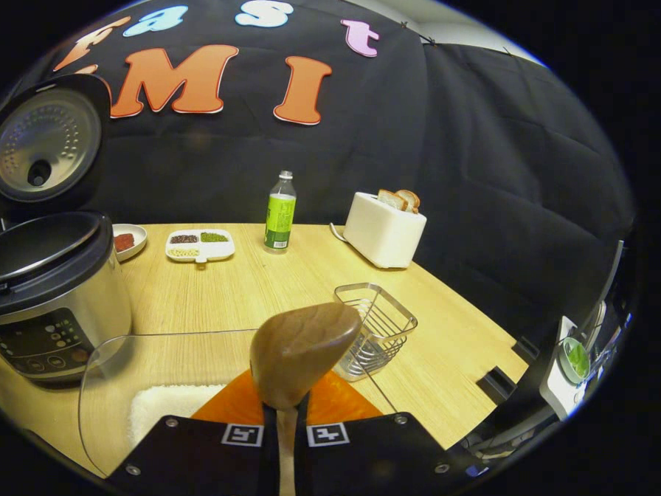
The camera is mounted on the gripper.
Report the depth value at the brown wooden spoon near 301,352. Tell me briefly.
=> About 0.072 m.
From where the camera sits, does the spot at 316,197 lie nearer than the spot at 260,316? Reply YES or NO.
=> NO
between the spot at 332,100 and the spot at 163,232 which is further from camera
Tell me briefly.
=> The spot at 332,100 is further away.
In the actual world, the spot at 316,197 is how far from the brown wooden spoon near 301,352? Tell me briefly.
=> roughly 0.755 m
